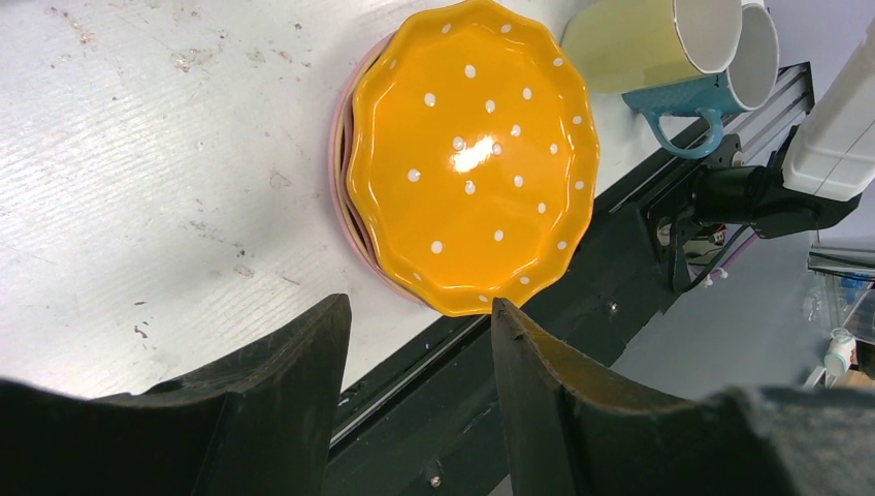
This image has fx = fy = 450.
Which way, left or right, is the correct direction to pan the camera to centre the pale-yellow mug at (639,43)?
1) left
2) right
2)
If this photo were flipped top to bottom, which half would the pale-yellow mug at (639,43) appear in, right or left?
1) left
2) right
2)
